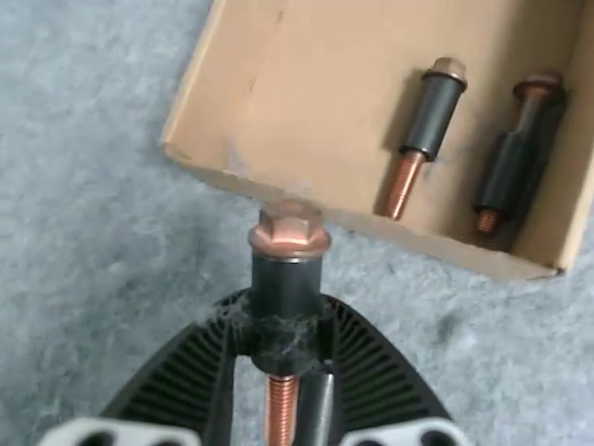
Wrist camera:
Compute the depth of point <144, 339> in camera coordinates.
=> ~20.6 cm
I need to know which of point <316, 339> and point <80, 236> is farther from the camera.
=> point <80, 236>
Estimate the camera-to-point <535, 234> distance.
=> ~15.9 cm
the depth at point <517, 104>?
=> ~19.3 cm
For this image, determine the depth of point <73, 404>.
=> ~20.6 cm
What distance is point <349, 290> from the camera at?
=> ~19.4 cm
